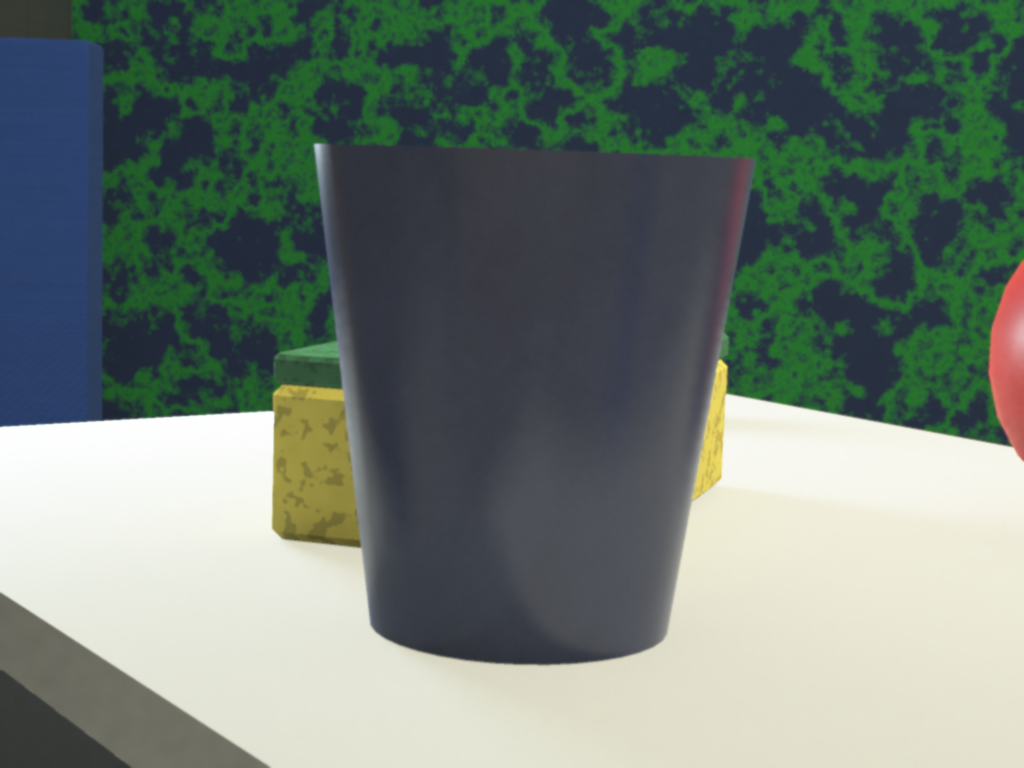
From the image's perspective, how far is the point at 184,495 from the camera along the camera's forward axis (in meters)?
0.385

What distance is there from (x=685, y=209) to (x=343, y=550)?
4.57 inches

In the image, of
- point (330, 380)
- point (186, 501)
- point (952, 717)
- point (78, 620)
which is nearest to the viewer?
point (952, 717)

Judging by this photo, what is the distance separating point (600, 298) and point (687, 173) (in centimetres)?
2.2

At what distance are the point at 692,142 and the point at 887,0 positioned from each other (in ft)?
1.733

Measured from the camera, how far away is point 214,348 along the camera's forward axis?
4363 millimetres

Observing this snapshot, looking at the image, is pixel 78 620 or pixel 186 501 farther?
pixel 186 501

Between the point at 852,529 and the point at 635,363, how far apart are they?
0.134 metres

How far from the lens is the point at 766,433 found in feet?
1.659

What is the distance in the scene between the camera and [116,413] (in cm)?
445.2

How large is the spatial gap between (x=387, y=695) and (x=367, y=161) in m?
0.076

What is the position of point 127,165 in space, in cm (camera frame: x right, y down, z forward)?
(-96.0, -54.6, 436.8)

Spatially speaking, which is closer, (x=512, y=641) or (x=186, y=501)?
(x=512, y=641)

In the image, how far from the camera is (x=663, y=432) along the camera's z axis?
0.262 meters

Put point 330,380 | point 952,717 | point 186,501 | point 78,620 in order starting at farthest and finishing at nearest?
point 186,501 → point 330,380 → point 78,620 → point 952,717

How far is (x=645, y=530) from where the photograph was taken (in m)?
0.264

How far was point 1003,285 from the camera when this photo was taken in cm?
385.9

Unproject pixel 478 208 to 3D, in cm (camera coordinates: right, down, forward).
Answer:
(-0.5, -2.5, 24.6)

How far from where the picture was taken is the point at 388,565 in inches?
10.58

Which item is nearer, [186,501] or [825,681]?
[825,681]

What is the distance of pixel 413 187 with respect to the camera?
249 millimetres

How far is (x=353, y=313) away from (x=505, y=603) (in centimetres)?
4.9

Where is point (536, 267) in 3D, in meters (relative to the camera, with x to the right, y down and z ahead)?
(0.003, -0.016, 0.247)
